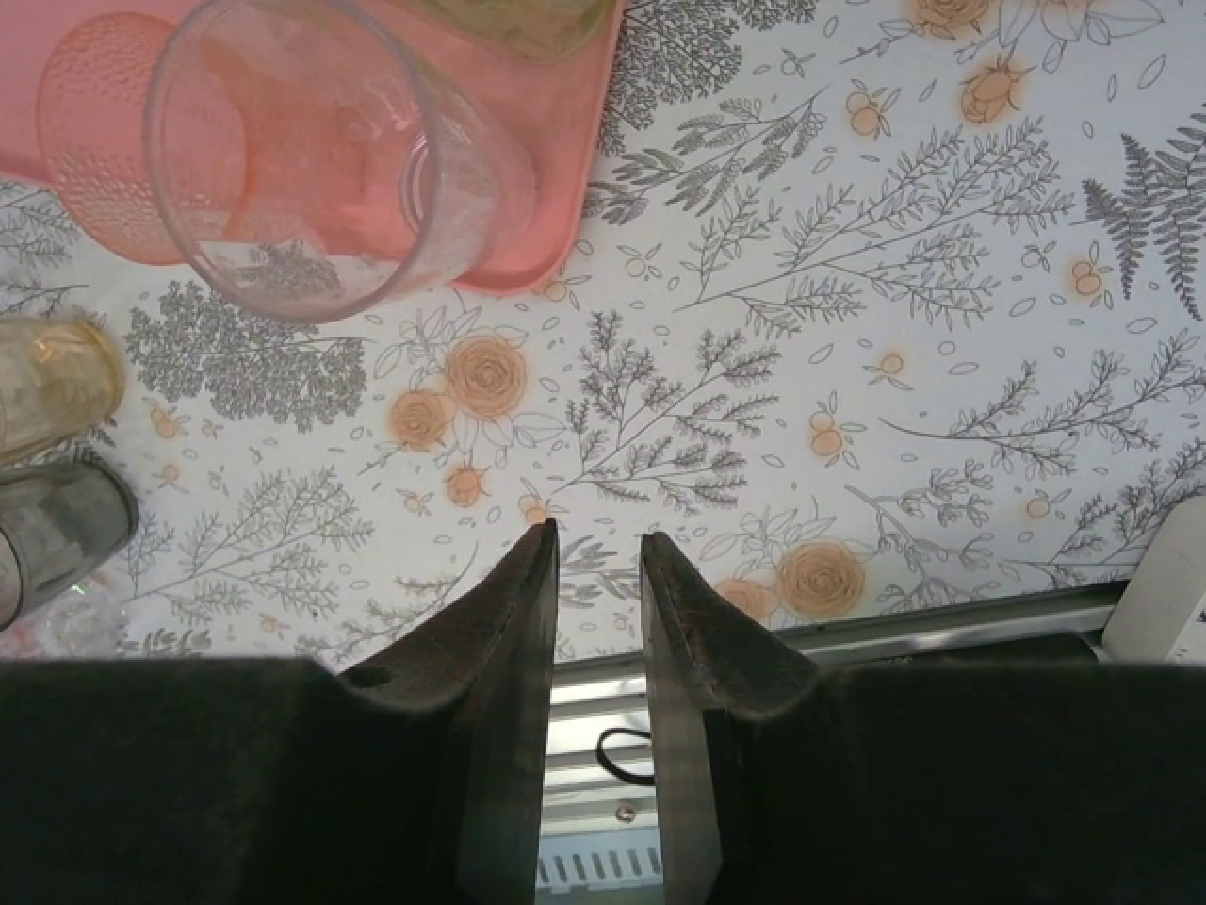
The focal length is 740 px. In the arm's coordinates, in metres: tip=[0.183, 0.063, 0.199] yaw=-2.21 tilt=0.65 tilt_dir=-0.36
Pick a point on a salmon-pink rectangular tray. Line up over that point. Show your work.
Salmon-pink rectangular tray: at (547, 102)
Spot straight below the gripper: (690, 390)
Offset right in the picture ~ -0.062 m
Offset up in the picture ~ 0.119 m
Picture right, in the arm's axes = (cos(yaw), sin(yaw)) = (cos(-2.21), sin(-2.21)) = (-0.597, -0.803)
Picture up, in the arm's axes = (-sin(yaw), cos(yaw)) = (0.803, -0.597)
Move = offset right * picture right + offset up * picture up = -0.062 * (-0.597, -0.803) + 0.119 * (0.803, -0.597) = (0.133, -0.021) m
Goal = tip + move = (0.183, 0.063) + (0.133, -0.021) = (0.316, 0.042) m
Distance to move = sqrt(0.133**2 + (-0.021)**2) = 0.135 m
Lined up to begin with (within 0.02 m)? 0.135 >= 0.02, so no
